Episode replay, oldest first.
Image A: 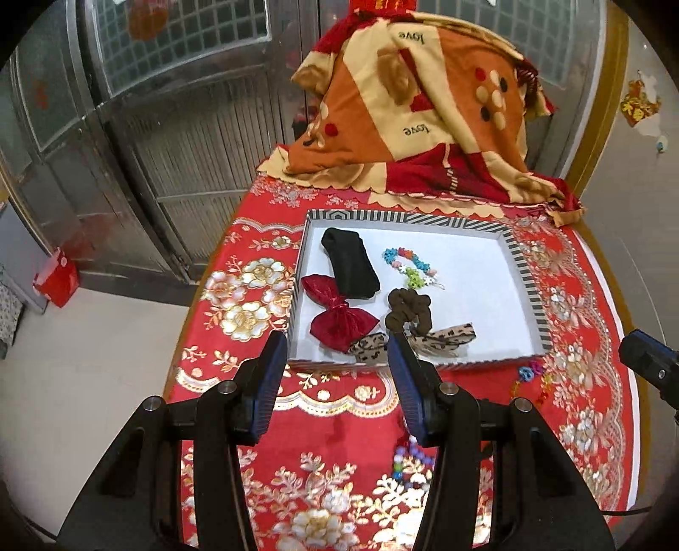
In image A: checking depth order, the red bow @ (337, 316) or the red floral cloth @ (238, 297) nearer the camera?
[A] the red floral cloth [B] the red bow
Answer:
[B]
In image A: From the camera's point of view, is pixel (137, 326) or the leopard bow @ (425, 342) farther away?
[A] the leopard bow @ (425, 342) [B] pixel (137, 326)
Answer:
[B]
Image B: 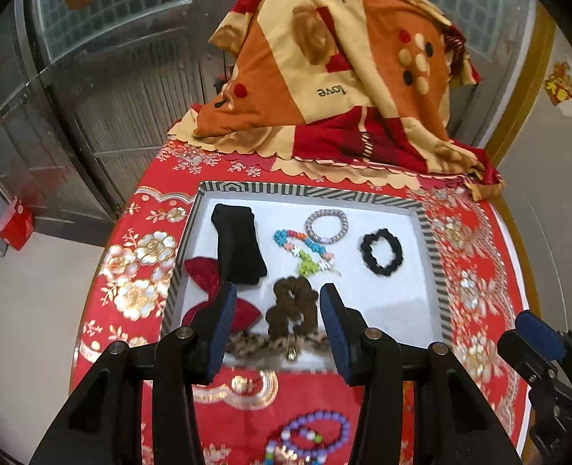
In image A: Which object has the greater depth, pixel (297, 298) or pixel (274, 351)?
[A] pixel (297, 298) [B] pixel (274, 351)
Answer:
[A]
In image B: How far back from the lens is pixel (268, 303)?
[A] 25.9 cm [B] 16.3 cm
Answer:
[A]
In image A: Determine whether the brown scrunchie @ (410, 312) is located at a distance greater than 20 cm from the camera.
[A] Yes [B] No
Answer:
[A]
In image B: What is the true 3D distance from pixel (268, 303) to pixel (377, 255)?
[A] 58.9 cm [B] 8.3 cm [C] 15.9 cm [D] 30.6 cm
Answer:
[C]
